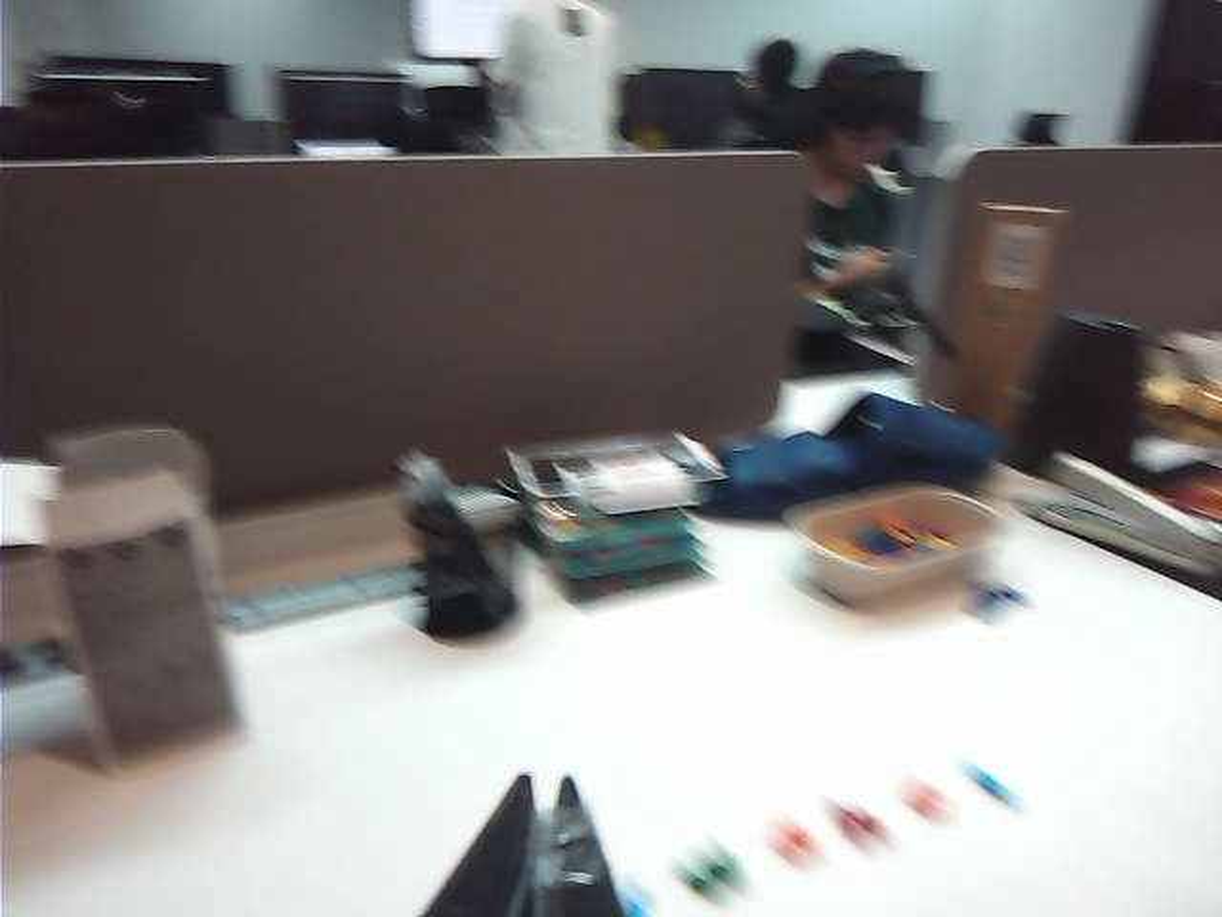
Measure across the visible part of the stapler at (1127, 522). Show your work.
Physical size ≈ 6.3 cm
Edge pixels: (1117, 548), (1141, 489)
Size in the image = √((1141 − 1117)² + (548 − 489)²) = 64 px
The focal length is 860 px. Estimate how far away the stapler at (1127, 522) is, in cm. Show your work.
Depth = focal length × physical size / size in the image = 860 × 6.3 / 64 = 84.7 cm
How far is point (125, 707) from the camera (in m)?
0.522
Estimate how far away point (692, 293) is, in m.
0.904
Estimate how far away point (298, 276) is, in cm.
71.8
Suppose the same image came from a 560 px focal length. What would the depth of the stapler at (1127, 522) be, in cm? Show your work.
Depth = focal length × physical size / size in the image = 560 × 6.3 / 64 = 55.1 cm
